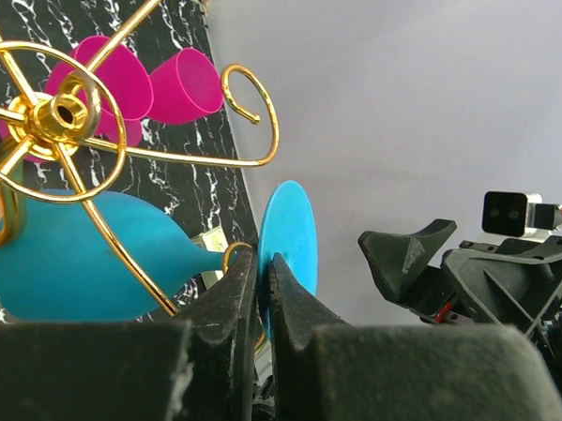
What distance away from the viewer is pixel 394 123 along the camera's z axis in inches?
25.82

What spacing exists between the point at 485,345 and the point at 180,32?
2.580 feet

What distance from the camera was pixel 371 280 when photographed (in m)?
0.72

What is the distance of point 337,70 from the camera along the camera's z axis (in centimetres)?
69.6

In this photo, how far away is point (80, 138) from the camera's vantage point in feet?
0.39

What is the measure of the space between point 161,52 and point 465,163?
553 millimetres

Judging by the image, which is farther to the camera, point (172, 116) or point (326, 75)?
point (326, 75)

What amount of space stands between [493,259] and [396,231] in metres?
0.44

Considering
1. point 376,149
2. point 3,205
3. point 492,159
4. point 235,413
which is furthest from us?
point 376,149

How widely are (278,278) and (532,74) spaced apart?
0.61 metres

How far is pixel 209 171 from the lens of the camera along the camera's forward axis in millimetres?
690

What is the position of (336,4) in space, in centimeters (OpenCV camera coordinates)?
(10.3, -38.5, 68.6)

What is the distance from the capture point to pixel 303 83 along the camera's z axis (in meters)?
0.73

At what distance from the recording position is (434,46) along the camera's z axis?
60.9cm

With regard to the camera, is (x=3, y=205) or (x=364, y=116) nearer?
(x=3, y=205)

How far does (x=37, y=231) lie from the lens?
0.18 m

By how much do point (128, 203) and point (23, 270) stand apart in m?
0.06

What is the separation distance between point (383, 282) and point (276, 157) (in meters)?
0.50

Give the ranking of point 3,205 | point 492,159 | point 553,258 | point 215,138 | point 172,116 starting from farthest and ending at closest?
point 215,138
point 492,159
point 172,116
point 553,258
point 3,205

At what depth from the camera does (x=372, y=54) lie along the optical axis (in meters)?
0.66

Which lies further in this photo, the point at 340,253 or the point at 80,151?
the point at 340,253

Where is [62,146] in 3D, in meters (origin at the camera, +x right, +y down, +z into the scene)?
(-0.076, -0.022, 0.125)

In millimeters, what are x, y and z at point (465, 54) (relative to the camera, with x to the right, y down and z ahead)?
(292, -246, 587)
